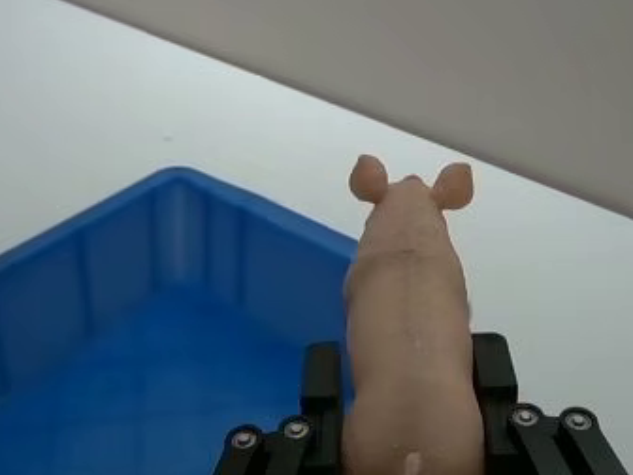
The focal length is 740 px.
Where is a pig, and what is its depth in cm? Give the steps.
Location: (411, 428)
Edge pixels: (347, 337), (470, 337)
Size in pixels = 470 - 347 = 123 px
Actual size: about 2.6 cm
Distance from the camera = focal length * actual size / size in pixels = 740 * 2.6 / 123 = 15.6 cm
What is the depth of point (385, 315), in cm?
15.8
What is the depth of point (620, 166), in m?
0.54
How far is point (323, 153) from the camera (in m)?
0.56
